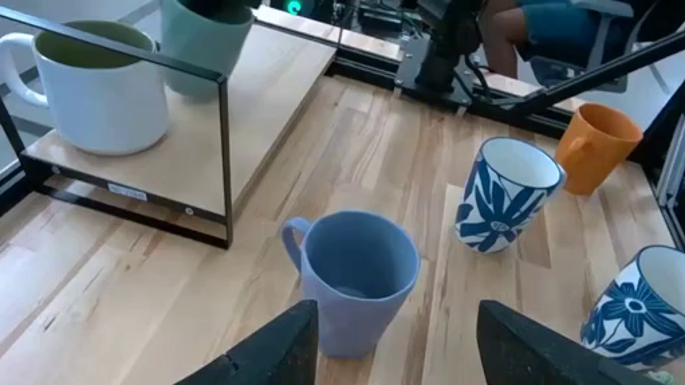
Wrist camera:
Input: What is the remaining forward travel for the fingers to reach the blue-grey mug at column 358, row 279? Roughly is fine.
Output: 26 centimeters.
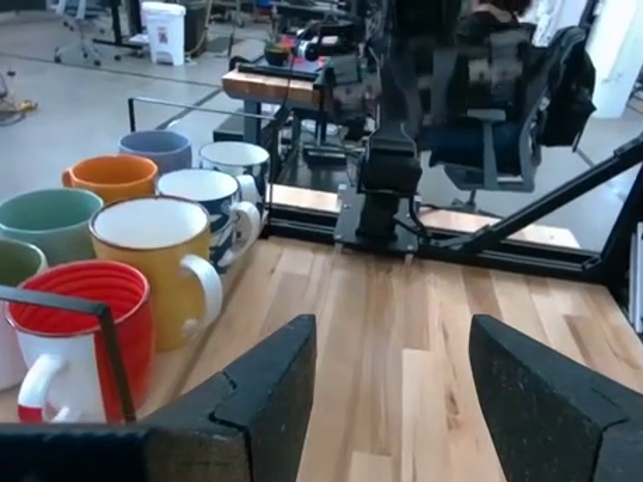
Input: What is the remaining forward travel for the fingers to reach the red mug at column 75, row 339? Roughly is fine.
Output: 15 centimeters.
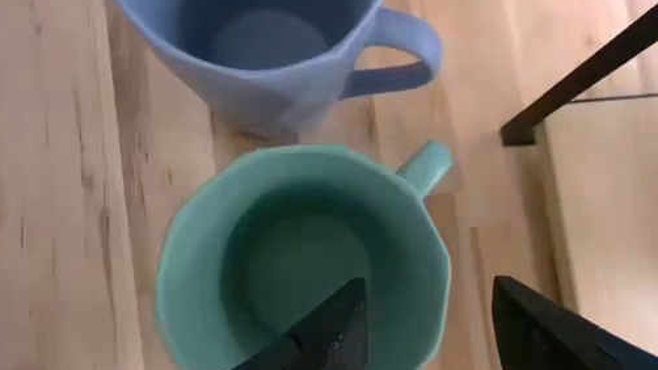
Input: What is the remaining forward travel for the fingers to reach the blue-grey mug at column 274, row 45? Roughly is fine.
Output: 15 centimeters.
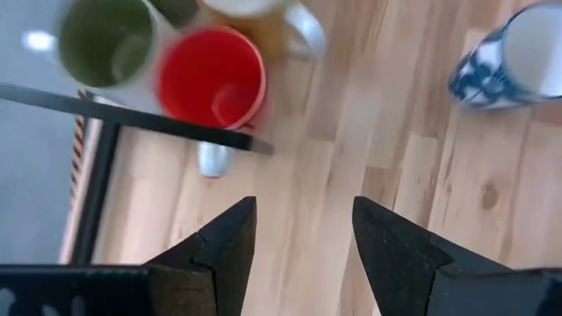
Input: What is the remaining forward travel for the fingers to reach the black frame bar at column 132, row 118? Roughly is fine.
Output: 9 centimeters.
